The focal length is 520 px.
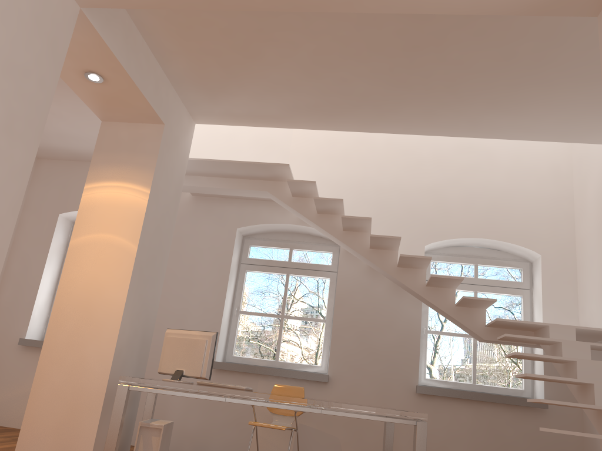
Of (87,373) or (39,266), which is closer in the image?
(87,373)

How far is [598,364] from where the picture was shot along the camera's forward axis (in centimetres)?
396

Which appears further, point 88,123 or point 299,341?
point 299,341

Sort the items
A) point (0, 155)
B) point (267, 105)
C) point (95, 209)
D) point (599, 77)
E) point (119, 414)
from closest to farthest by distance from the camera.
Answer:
point (0, 155), point (119, 414), point (599, 77), point (95, 209), point (267, 105)

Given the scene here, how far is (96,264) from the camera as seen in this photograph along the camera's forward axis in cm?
447

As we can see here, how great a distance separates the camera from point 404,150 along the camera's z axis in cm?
657

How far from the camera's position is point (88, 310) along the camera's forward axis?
4.35 meters

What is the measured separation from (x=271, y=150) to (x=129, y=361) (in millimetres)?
3327

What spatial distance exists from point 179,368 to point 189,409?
1.94m

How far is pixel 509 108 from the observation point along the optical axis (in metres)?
4.62

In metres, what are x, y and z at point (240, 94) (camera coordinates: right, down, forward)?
(-0.57, -1.24, 4.93)

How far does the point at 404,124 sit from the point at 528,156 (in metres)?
2.16

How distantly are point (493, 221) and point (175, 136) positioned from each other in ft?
12.3

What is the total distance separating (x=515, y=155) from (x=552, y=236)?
109 cm

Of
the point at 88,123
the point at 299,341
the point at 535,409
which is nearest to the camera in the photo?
the point at 535,409

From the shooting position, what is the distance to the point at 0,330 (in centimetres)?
642

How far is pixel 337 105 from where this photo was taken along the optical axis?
4.93 meters

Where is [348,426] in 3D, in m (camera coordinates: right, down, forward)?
(0.52, 2.17, 5.63)

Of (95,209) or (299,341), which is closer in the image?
(95,209)

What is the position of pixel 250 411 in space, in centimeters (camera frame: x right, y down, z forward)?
(-56, 207, 579)

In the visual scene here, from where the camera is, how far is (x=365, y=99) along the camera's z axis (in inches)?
188

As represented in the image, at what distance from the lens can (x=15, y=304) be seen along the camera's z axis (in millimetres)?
6511

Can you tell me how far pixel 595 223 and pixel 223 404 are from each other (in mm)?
4466
